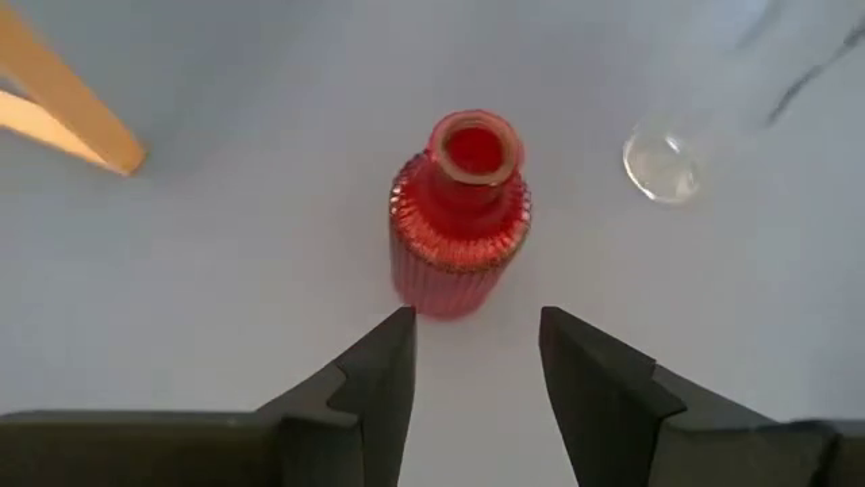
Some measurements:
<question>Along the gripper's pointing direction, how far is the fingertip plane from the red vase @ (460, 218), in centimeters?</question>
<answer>4.7 centimeters</answer>
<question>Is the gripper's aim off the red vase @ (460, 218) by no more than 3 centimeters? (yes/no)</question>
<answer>Yes</answer>
